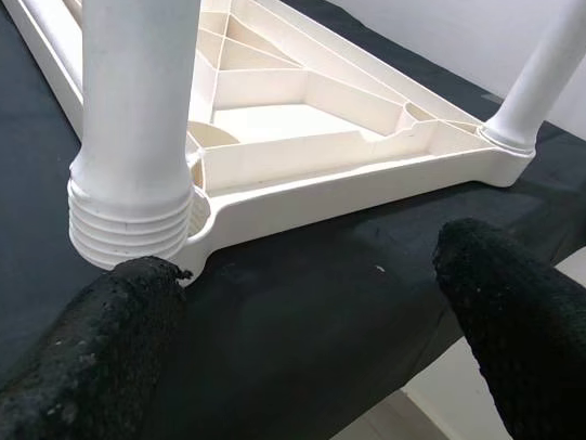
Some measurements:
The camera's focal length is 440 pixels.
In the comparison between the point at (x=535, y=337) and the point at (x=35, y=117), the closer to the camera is the point at (x=535, y=337).
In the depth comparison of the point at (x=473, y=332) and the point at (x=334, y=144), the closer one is the point at (x=473, y=332).
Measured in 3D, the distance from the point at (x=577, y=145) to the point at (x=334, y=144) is 43.1cm.
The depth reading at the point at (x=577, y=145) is 58.0cm.
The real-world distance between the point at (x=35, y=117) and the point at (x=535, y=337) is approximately 35.0cm.
